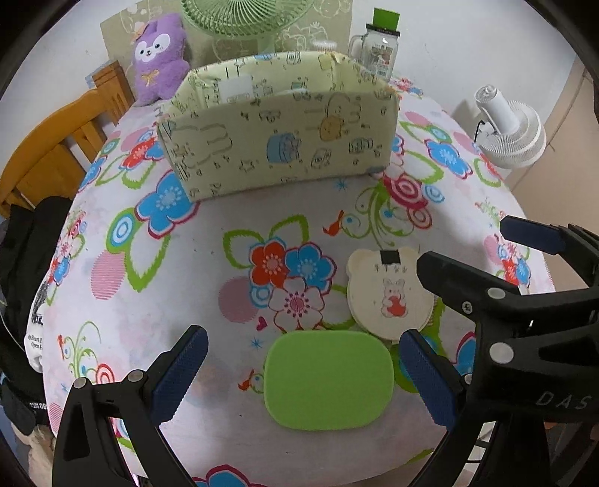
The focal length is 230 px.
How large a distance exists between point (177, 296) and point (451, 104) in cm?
92.1

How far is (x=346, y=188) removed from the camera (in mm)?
220

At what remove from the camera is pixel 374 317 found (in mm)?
158

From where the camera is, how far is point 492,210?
0.223m

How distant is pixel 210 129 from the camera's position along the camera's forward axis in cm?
13.9

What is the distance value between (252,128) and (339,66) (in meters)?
0.180

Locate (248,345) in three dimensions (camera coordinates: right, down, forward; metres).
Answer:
(-0.039, 0.062, 0.156)

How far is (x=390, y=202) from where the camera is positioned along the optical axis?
8.47 inches

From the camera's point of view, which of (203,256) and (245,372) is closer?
(245,372)

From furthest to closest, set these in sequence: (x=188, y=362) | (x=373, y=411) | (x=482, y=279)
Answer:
(x=373, y=411)
(x=188, y=362)
(x=482, y=279)

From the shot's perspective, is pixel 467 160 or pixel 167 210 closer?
pixel 167 210

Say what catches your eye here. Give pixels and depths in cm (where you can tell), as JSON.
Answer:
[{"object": "purple plush toy", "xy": [159, 56]}, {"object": "wooden chair", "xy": [56, 149]}, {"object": "cream bear-shaped case", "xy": [389, 295], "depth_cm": 16.5}, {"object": "pale yellow patterned box", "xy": [277, 146], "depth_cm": 16.9}]

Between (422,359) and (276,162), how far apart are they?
0.586 ft

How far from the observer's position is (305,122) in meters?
0.153

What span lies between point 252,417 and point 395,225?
0.204 m

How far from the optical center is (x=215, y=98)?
0.734 feet

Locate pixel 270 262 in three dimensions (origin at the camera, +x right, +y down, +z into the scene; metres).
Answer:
(-0.025, 0.001, 0.184)

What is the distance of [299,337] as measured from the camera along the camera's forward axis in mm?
155
